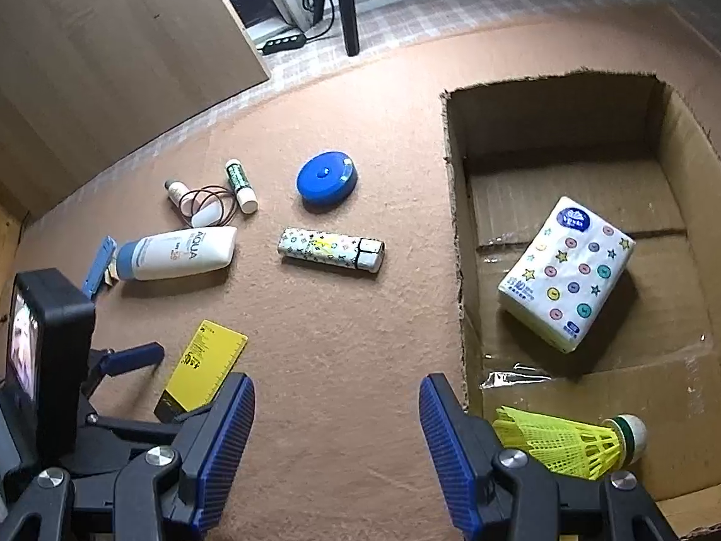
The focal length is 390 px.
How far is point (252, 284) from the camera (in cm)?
28.8
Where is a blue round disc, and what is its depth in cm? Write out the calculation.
Position in the image: (327, 178)
Opposite edges: (297, 190), (355, 168)
Span in pixels = √((355 - 297)² + (190 - 168)²) = 62 px
Actual span ≈ 4.7 cm
Distance = focal length · actual span / span in pixels = 390 · 4.7 / 62 = 29.6 cm
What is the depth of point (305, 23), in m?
0.45
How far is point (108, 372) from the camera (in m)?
0.24
